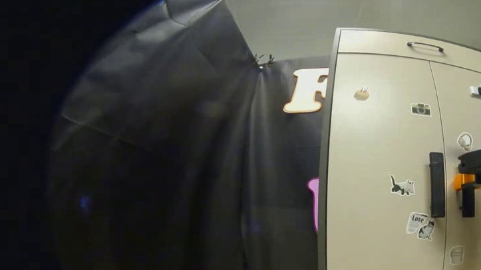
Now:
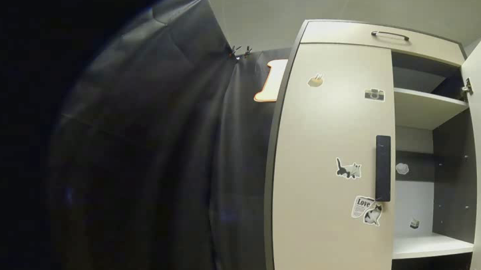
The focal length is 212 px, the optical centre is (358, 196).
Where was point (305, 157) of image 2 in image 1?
[359, 173]
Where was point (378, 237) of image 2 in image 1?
[431, 252]
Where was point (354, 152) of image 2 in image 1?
[407, 169]
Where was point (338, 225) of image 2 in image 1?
[392, 241]
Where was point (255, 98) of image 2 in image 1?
[285, 108]
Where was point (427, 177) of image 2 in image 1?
hidden
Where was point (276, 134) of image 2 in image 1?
[326, 150]
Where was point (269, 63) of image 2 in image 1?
[295, 73]
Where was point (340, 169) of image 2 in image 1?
[395, 186]
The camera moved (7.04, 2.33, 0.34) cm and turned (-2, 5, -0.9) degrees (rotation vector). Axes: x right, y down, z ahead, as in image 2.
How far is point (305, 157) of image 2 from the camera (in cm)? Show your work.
Same point in image 1: (359, 173)
Lens distortion: too large to triangulate
Depth ≈ 40.1 cm
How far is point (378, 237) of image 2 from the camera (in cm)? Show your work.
Same point in image 1: (431, 252)
Lens distortion: too large to triangulate
Depth ≈ 42.6 cm
